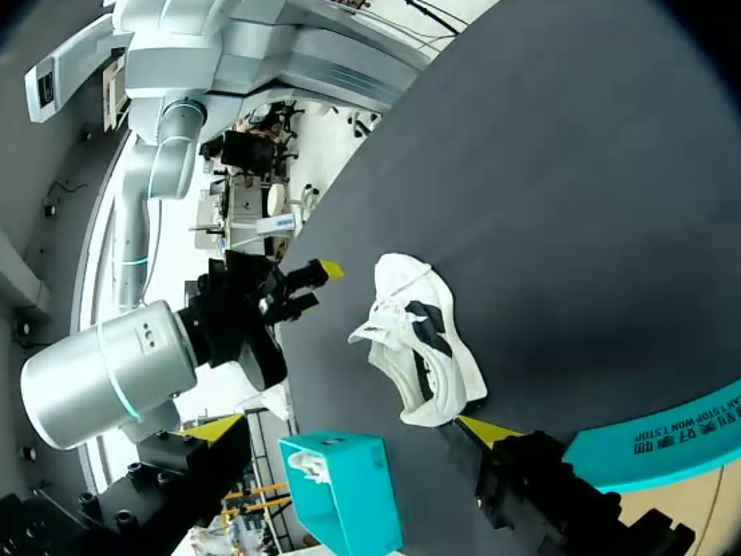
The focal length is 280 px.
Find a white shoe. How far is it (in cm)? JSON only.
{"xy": [420, 350], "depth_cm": 35.7}
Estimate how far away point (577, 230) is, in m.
0.23
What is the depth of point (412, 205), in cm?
46.9
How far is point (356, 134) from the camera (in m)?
1.92
